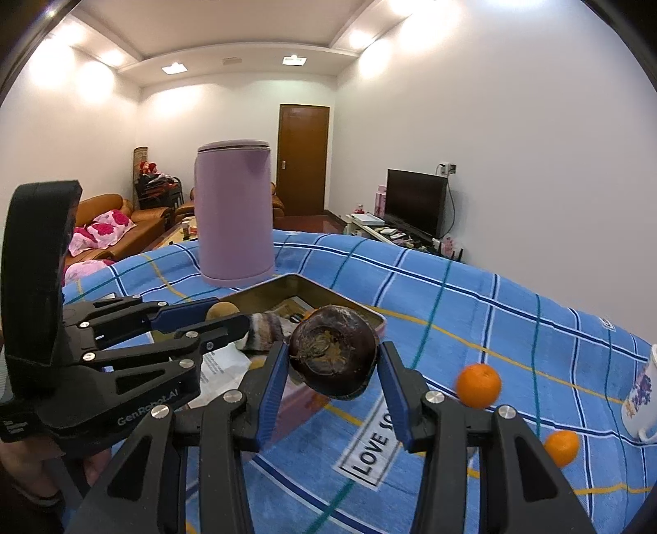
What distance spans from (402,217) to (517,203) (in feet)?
3.417

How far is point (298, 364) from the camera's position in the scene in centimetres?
11.3

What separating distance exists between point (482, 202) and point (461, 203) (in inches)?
7.51

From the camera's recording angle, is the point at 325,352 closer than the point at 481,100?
Yes

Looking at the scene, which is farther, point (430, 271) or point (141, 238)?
point (141, 238)

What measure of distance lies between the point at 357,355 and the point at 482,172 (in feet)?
5.529

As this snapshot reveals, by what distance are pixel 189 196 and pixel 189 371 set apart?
14.807ft

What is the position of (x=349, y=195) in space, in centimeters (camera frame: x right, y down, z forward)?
(25.6, -123.4, 340.6)

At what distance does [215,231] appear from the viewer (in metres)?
0.350

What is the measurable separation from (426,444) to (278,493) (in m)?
0.129

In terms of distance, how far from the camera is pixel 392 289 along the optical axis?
344 millimetres

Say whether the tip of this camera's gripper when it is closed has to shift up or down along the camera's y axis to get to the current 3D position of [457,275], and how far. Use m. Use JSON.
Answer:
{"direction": "up", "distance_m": 0.048}

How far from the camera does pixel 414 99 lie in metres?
1.753

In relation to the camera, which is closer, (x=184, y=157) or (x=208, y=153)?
(x=208, y=153)

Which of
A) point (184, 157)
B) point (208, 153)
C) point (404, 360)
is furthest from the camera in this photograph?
point (184, 157)

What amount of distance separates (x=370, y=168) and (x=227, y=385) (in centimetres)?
296.2

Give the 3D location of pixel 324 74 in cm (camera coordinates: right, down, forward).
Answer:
(-13.0, -371.0, 337.0)

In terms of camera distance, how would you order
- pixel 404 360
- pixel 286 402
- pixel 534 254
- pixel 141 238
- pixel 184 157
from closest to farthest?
1. pixel 286 402
2. pixel 404 360
3. pixel 534 254
4. pixel 141 238
5. pixel 184 157

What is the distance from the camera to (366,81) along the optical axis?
8.185 ft

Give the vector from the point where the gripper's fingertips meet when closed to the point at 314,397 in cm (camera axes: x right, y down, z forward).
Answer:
(-1.4, 5.2, 5.2)

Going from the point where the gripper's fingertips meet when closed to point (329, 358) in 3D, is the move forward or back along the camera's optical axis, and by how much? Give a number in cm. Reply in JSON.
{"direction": "back", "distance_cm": 2.0}

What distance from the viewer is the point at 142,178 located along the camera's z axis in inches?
110.73

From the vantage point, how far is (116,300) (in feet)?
0.437

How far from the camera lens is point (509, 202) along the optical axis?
1.136 m

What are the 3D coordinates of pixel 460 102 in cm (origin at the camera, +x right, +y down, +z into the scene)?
(92.1, -129.2, 128.6)

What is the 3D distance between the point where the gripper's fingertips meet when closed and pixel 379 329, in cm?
11.3

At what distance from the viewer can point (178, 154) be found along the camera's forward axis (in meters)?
3.269
